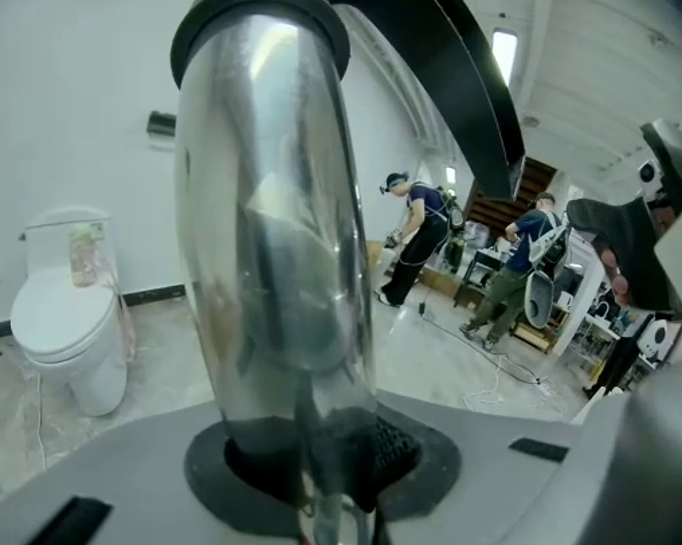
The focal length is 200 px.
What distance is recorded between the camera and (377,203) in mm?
3130

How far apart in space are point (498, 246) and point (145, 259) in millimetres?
4502

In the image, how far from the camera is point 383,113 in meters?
2.28

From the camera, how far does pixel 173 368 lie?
66.9cm

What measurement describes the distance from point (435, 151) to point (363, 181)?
8.797 feet

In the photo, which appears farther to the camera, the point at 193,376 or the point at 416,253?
the point at 416,253

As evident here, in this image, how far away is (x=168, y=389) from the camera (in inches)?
22.50

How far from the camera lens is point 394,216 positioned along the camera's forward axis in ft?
12.97

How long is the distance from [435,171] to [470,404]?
16.595 feet

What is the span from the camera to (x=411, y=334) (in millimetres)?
1677

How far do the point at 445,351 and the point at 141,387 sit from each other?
201.2cm

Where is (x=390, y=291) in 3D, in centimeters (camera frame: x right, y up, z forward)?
(52.8, -20.6, 216.5)

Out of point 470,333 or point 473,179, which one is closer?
point 470,333

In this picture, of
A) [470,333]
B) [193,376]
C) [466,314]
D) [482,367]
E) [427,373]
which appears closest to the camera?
[193,376]

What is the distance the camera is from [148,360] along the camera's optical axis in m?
0.64

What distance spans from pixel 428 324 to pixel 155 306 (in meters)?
2.32

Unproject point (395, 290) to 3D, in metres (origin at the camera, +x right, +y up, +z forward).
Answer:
(0.578, -0.188, 2.133)

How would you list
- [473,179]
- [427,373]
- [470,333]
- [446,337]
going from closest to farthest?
[427,373] → [446,337] → [470,333] → [473,179]

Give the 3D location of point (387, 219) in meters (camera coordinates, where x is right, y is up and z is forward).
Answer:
(0.864, 0.985, 3.723)

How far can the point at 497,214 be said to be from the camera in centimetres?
393.1

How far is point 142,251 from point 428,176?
560.8 centimetres

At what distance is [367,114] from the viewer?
2036 millimetres

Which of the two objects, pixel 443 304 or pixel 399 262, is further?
pixel 443 304
